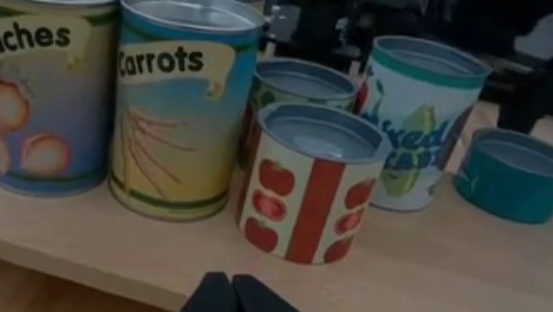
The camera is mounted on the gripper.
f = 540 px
Query: Please tell me the depth of the cans seen at 171,106 as seen from the camera.
Result: about 245 mm
Query: How far does the cans seen at 171,106 sit from the surface at 44,36?
Result: about 64 mm
Query: Give me the range from the camera to the surface at 337,282.
Result: about 268 mm
Query: distance from camera to the surface at 451,89?
Result: about 309 mm
Query: The surface at 44,36 is how far from the camera?
Result: about 232 mm
Query: camera distance: the surface at 317,27 less than the surface at 87,123?
Result: no
Query: What's the as-the-crow-flies distance from the surface at 451,89 to the surface at 84,265?
Result: about 210 mm
Query: How far away from the viewer does the surface at 295,225 sit?
Result: about 258 mm
